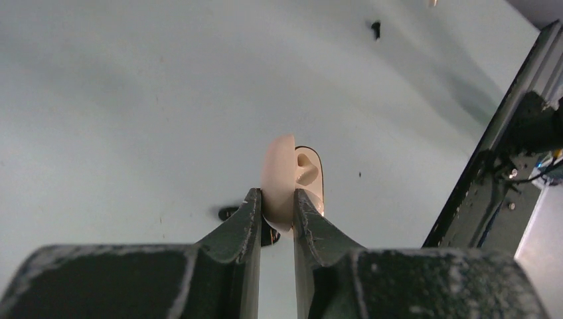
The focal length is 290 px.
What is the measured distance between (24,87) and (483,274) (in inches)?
18.29

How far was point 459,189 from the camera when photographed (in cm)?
46.0

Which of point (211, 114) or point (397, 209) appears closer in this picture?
point (211, 114)

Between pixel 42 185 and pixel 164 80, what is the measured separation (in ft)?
0.616

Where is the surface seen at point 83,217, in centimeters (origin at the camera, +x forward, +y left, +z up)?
(32.5, 23.0, -6.6)

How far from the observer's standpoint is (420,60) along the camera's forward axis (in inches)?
19.53

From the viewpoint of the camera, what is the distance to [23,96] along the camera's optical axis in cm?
33.8

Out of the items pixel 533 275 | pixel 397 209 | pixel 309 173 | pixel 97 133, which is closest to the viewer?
pixel 309 173

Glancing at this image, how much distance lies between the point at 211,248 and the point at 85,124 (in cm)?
35.8

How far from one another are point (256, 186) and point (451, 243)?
309 mm

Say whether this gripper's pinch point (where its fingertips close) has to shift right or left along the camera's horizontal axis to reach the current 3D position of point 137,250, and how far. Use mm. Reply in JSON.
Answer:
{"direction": "left", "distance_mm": 16}

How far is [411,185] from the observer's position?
1.440ft

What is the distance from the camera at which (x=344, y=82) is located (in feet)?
1.471

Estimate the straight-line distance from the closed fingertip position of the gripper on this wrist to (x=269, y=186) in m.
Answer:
0.010

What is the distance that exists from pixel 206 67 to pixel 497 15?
0.587m

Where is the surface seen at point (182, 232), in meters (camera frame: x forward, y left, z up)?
(0.347, 0.124, -0.088)

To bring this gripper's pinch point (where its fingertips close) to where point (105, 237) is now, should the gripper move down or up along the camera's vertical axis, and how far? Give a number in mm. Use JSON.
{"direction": "down", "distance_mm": 70}

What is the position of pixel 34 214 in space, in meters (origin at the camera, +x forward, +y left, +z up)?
(0.315, 0.277, -0.061)

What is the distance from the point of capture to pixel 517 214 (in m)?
0.467

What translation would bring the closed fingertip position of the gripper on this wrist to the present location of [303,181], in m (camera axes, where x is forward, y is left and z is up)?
(0.016, -0.013, 0.006)

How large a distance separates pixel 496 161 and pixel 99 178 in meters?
0.595

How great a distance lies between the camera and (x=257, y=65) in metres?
0.419

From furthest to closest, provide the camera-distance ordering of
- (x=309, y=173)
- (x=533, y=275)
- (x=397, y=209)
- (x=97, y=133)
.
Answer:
(x=533, y=275) → (x=397, y=209) → (x=97, y=133) → (x=309, y=173)

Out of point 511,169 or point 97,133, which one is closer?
point 97,133

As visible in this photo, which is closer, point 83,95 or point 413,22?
point 83,95

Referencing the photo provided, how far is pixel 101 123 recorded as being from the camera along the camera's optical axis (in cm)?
35.2

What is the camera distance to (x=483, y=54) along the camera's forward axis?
53.7 cm
